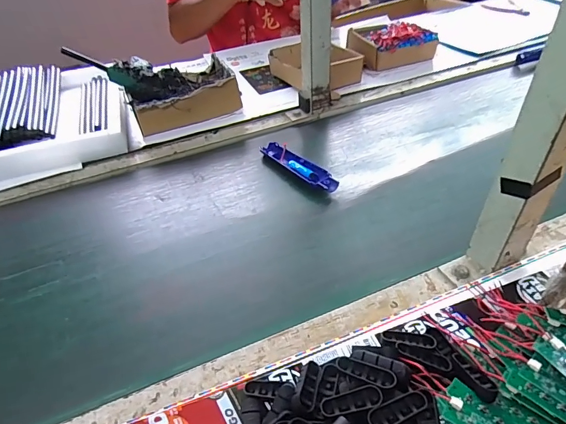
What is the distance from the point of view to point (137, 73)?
75.7 centimetres

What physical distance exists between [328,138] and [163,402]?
1.703 feet

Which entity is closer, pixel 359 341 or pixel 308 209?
pixel 359 341

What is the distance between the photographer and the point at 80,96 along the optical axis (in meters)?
0.871

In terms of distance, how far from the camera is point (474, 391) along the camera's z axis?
33.1 centimetres

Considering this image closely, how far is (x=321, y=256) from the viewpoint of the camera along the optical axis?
1.670 ft

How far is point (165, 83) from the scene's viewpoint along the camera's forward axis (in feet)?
2.522

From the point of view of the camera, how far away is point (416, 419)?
1.028ft

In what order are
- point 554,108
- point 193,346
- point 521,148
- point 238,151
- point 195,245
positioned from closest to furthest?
1. point 554,108
2. point 521,148
3. point 193,346
4. point 195,245
5. point 238,151

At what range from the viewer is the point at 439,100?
83.6 centimetres

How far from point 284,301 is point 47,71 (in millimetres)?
836

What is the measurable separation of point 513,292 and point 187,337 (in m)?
0.359

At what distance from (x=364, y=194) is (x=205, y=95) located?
36.6 cm

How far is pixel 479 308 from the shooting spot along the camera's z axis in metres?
0.411

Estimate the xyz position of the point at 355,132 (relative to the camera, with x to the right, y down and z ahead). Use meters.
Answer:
(0.135, -0.149, 0.744)

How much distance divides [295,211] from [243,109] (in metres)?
0.324

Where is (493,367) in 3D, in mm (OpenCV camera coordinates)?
(190, 140, 363)

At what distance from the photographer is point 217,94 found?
2.500ft

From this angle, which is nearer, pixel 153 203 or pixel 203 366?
pixel 203 366

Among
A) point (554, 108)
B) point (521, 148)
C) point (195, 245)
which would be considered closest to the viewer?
point (554, 108)

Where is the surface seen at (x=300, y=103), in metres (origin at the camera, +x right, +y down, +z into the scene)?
(0.034, -0.221, 0.801)

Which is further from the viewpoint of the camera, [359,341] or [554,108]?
[359,341]

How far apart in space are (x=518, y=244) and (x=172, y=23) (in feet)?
3.509
